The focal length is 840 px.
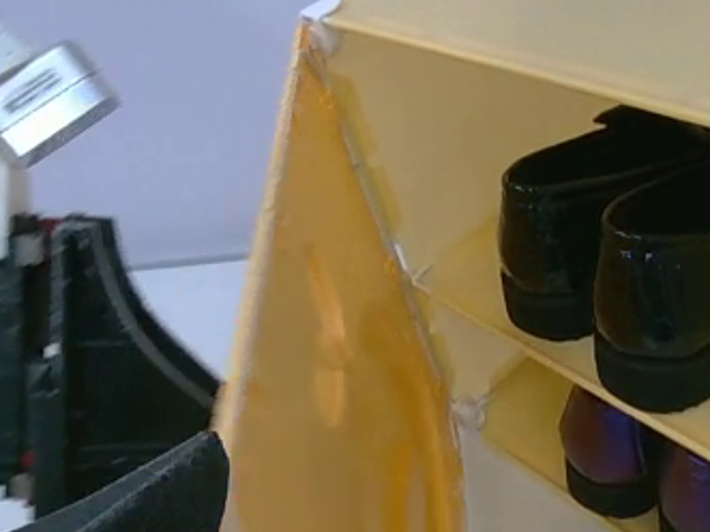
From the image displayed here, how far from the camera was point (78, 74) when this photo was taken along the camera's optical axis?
0.307 m

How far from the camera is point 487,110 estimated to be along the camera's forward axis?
1.855 feet

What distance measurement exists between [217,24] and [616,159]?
48.7 centimetres

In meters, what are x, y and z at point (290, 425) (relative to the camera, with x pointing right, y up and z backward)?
(-0.023, -0.059, -0.313)

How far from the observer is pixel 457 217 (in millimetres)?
597

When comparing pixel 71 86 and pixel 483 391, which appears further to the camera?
pixel 483 391

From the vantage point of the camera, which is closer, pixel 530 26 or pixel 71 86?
pixel 71 86

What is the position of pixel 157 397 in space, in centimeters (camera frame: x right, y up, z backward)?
(-6.4, -4.4, -28.6)

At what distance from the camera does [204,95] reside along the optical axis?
90.2cm

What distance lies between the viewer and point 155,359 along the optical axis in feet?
0.924

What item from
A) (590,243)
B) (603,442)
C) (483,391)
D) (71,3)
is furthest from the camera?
(71,3)

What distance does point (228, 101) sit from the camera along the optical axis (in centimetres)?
89.7

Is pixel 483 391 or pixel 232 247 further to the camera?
pixel 232 247

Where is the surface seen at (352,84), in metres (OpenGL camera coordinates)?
(0.000, 0.106, -0.510)

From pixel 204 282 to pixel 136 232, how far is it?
5.27 inches

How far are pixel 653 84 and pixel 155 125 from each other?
2.353 feet

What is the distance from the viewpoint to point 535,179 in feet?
1.600

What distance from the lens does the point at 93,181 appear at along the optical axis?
102.4 centimetres

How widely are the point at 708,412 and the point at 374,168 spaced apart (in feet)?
0.833

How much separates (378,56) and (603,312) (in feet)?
0.657

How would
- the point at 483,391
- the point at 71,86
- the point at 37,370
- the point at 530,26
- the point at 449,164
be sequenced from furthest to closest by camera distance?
the point at 483,391 > the point at 449,164 > the point at 530,26 > the point at 71,86 > the point at 37,370

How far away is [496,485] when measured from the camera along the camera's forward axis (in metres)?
0.622

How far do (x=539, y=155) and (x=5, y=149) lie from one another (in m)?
0.301
